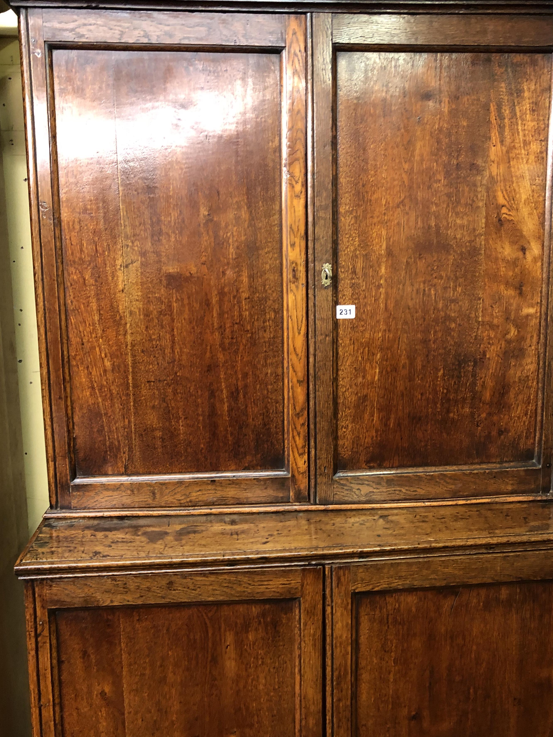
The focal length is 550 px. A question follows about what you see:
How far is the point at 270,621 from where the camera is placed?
53.9 inches

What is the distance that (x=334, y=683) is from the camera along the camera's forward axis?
138 cm

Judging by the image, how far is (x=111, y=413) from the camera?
1.47m

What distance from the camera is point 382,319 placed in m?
1.47

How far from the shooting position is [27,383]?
184 centimetres

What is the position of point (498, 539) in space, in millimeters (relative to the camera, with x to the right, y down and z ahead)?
(554, 427, 1366)

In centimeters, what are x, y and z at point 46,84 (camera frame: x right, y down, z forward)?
(-56, -69, 134)

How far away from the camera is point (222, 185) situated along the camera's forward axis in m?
1.40

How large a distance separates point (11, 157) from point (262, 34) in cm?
91

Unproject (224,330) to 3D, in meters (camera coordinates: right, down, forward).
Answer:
(-0.14, -0.10, 1.45)

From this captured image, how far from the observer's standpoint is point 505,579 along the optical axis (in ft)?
4.56

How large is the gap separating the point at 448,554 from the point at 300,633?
416 mm

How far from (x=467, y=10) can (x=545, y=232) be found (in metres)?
0.60

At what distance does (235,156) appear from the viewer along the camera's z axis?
4.59 ft

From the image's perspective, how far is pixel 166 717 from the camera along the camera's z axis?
1.36 metres

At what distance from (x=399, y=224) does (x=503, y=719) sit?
1326mm

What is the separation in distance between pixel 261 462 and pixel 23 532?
0.91m

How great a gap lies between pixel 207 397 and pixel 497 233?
892mm
